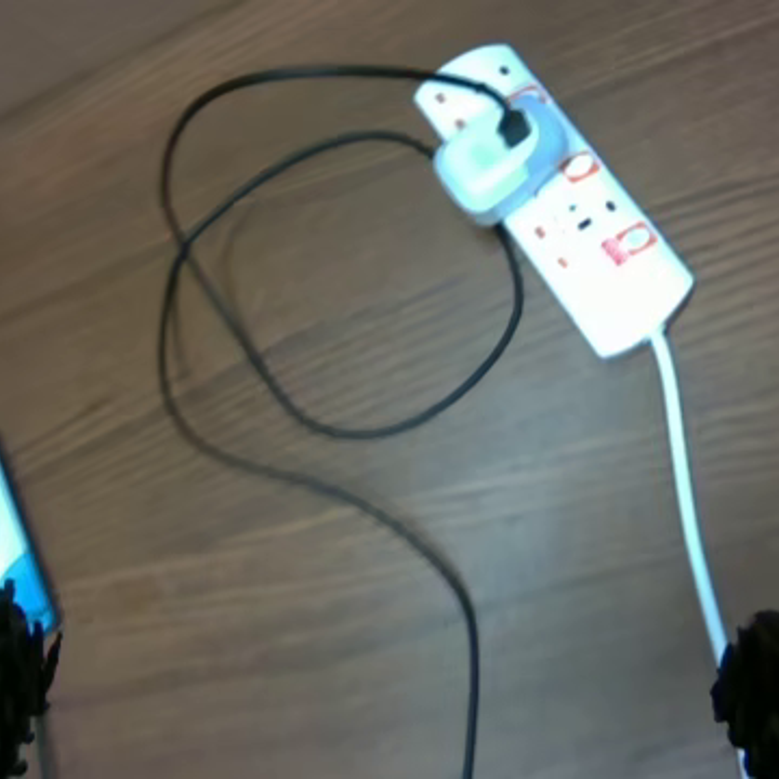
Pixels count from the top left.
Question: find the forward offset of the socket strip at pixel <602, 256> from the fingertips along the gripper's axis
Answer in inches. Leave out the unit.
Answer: 12.3

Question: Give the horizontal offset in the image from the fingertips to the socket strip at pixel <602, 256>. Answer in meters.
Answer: 0.109 right

